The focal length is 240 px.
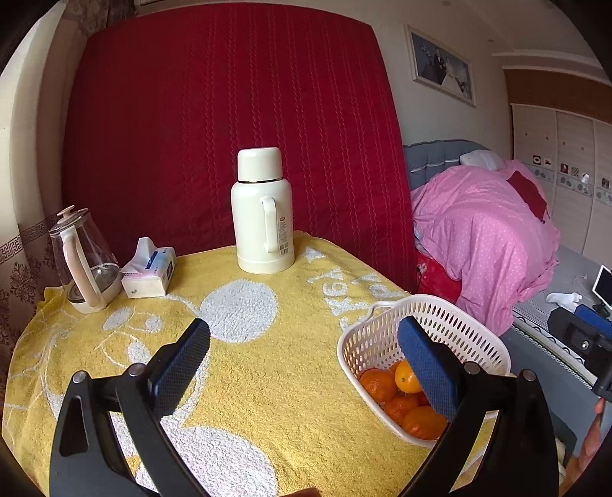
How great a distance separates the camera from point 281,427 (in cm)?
19.2

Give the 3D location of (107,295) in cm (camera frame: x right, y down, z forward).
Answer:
(-39.0, 8.5, 34.4)

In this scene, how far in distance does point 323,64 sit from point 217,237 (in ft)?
3.30

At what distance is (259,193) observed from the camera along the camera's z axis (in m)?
0.41

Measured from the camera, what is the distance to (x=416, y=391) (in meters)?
0.17

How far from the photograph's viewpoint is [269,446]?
0.17 meters

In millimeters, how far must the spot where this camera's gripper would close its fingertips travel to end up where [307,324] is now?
218

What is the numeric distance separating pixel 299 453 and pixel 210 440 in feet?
0.30

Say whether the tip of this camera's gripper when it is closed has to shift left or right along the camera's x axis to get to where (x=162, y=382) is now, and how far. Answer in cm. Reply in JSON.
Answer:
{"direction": "left", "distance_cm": 4.9}

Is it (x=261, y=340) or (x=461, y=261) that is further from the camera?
(x=461, y=261)

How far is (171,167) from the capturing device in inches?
31.35

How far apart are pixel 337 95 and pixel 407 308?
110.5cm

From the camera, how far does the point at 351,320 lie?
338 mm

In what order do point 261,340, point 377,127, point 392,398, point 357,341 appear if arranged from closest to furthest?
point 392,398 → point 357,341 → point 261,340 → point 377,127

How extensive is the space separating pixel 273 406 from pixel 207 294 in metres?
0.25

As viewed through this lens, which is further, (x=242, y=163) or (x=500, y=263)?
(x=500, y=263)

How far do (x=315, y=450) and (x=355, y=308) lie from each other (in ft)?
0.75

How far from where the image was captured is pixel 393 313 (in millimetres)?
262

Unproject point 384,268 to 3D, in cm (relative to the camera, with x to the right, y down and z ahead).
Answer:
(42.3, 8.5, 116.9)

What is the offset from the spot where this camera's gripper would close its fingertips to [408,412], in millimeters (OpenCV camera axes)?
(98, 113, 35)

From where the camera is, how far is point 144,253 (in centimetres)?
42.2

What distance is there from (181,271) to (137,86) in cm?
92.1

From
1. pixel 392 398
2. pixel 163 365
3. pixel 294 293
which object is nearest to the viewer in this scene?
pixel 163 365

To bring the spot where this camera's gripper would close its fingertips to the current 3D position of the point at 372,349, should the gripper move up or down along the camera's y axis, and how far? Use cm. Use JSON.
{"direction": "down", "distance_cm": 8.0}

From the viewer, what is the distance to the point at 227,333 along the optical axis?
0.32 meters

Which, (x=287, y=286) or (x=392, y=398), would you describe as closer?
(x=392, y=398)

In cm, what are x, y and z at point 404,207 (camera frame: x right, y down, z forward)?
(53.7, -24.2, 115.9)
